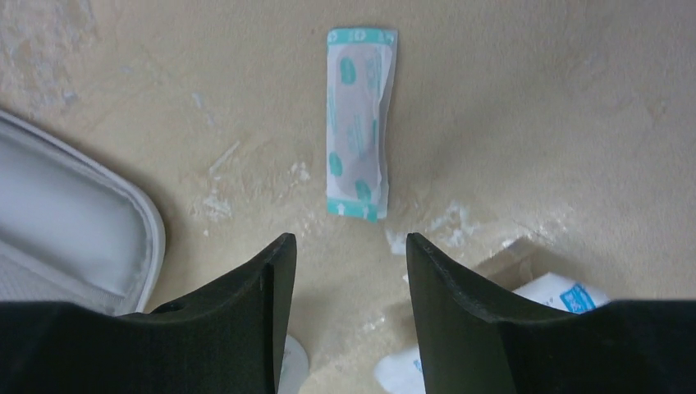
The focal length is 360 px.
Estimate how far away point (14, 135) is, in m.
0.20
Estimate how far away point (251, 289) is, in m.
0.09
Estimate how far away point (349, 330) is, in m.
0.20
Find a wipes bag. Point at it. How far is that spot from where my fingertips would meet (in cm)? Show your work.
Where the fingertips would meet: at (350, 239), depth ≈ 15.0 cm
Wipes bag: at (361, 47), depth ≈ 15.8 cm
Forward = object depth - fingertip depth = 15.8 - 15.0 = 0.8 cm
Right of the fingertips ≈ 0.5 cm
Down from the fingertips ≈ -8.4 cm
Distance = √(forward² + right² + down²) = √(0.8² + 0.5² + (-8.4)²) = 8.5 cm
